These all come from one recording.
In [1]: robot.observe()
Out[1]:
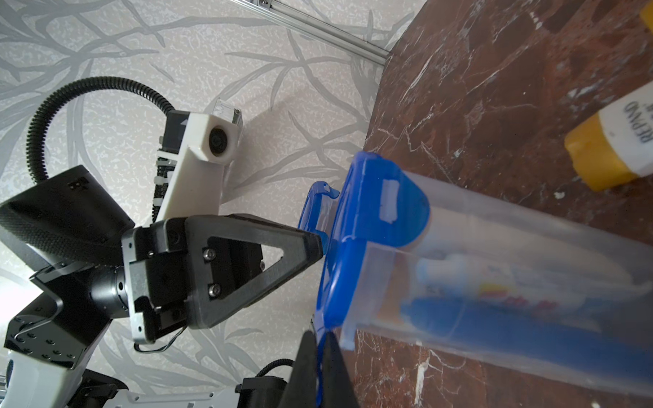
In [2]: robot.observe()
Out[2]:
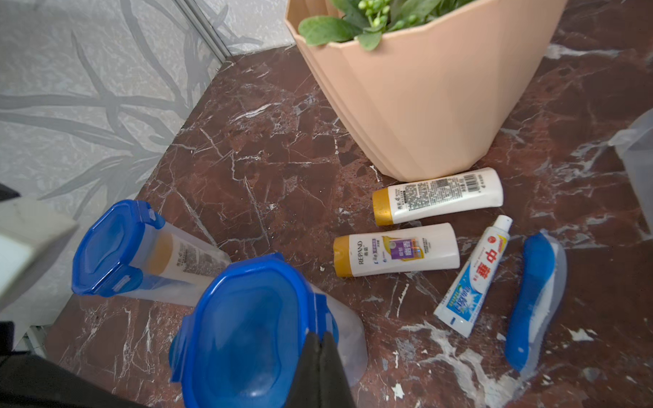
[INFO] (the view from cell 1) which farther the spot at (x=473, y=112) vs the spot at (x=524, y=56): spot at (x=473, y=112)
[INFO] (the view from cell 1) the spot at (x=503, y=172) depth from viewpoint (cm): 22
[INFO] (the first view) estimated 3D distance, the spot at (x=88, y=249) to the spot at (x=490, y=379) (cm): 30
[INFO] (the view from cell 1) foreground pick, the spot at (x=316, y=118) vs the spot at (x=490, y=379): spot at (x=490, y=379)
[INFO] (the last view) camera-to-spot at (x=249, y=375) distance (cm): 12
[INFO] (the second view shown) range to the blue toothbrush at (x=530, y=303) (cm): 20
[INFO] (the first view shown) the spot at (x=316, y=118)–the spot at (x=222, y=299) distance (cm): 63
